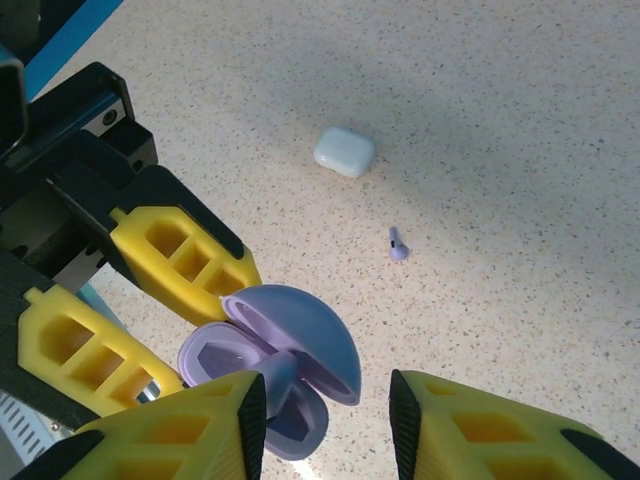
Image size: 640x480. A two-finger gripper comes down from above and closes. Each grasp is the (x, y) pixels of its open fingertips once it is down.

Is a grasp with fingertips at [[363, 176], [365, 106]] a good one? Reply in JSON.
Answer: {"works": false, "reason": "finger_hits_object"}

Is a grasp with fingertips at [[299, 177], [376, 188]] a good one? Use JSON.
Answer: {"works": false, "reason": "slips"}

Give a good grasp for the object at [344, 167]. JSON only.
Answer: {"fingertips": [[331, 182], [360, 129]]}

